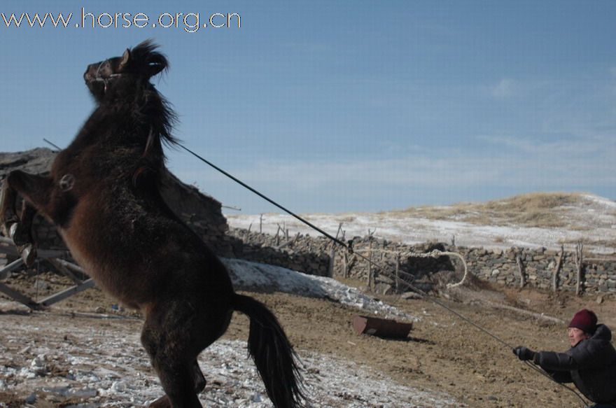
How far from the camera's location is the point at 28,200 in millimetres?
5367

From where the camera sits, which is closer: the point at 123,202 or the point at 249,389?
the point at 123,202

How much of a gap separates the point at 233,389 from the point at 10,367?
2.40m

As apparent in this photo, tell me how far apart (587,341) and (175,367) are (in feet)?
12.1

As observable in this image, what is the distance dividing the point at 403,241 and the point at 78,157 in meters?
40.8

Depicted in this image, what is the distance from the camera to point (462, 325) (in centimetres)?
2027

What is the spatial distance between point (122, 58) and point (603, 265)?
2656 centimetres

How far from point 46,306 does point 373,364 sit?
243 inches

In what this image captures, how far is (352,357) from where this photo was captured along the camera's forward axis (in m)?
12.5

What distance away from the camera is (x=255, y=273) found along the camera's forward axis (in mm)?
22109

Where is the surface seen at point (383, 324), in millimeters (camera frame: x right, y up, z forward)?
(1789, -2836, 15570)

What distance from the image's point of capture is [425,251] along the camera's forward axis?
28719 millimetres

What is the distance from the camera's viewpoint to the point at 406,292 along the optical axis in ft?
88.0

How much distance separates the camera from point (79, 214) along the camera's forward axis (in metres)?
5.07

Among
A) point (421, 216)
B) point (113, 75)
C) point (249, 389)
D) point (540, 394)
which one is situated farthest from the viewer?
point (421, 216)

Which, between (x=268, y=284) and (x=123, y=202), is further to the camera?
(x=268, y=284)

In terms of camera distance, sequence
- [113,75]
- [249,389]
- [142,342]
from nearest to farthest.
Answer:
[142,342], [113,75], [249,389]

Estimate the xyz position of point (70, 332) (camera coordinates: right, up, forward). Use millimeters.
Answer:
(-3629, -1956, 10094)

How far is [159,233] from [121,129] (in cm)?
110

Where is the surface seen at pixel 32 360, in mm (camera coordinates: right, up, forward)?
(-2974, -1685, 7137)

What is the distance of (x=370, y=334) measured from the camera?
15.8 m

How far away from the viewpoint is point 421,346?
608 inches

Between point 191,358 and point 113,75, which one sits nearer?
point 191,358
